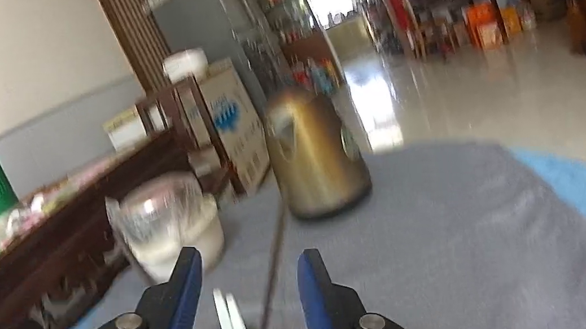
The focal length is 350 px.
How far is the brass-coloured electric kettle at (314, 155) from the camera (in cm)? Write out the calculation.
Real size ~ 20.1 cm
Endpoints: (287, 88), (337, 212)
Apparent size = sqrt((337 - 287)**2 + (212 - 88)**2) = 134 px
Depth = focal length * real size / apparent size = 350 * 20.1 / 134 = 52.5 cm
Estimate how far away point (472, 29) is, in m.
2.914
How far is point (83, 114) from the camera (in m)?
1.887
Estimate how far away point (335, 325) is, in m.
0.079
